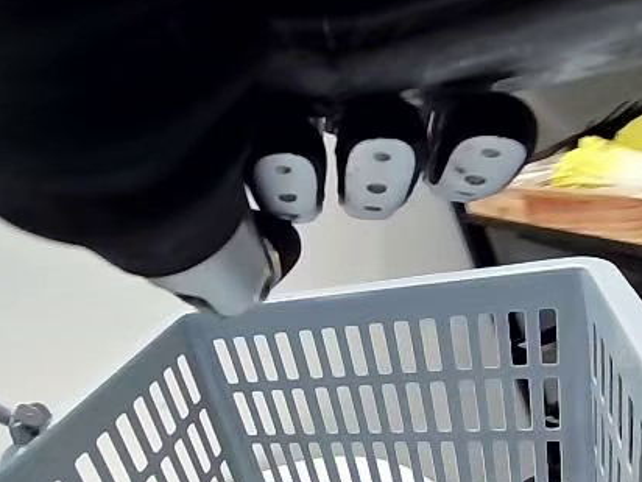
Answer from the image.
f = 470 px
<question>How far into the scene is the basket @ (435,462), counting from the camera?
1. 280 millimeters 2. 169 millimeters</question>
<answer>1.</answer>
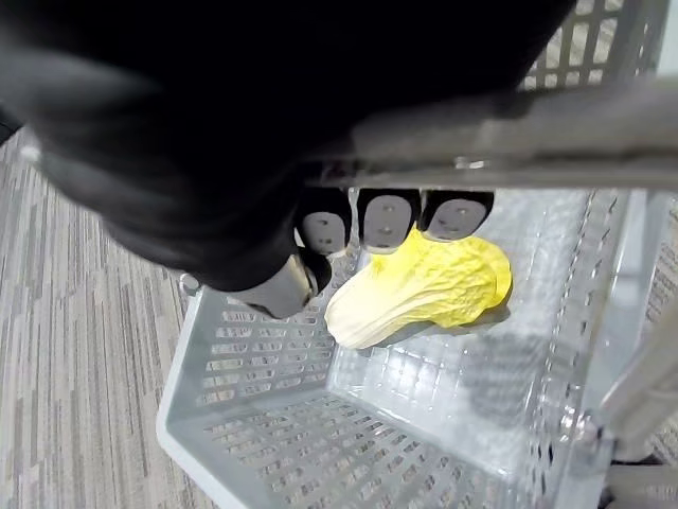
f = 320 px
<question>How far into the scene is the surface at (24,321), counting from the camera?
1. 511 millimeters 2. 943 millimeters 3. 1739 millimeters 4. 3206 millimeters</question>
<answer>2.</answer>
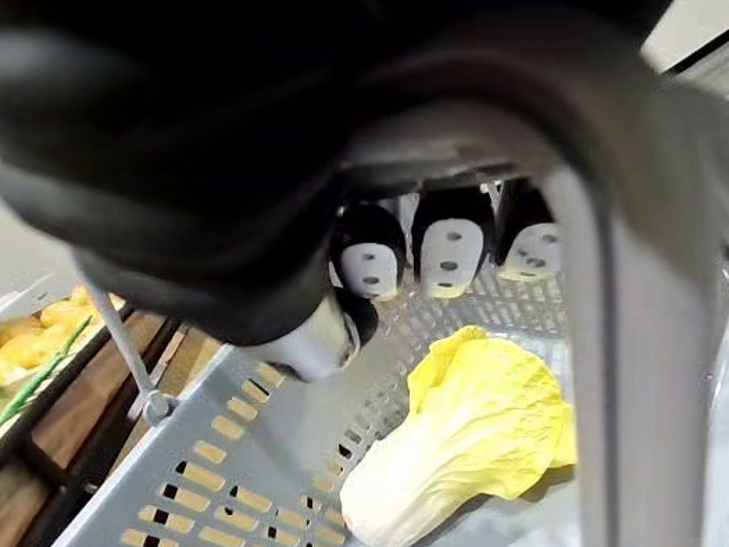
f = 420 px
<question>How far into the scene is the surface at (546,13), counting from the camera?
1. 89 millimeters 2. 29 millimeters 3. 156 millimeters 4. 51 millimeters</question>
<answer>4.</answer>
